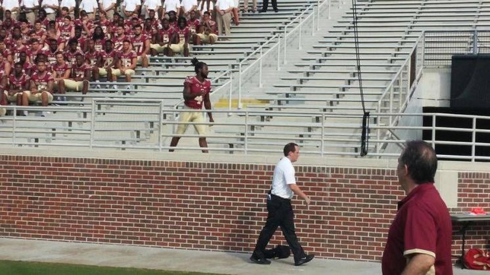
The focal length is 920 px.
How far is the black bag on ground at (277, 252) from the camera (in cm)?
1278.9
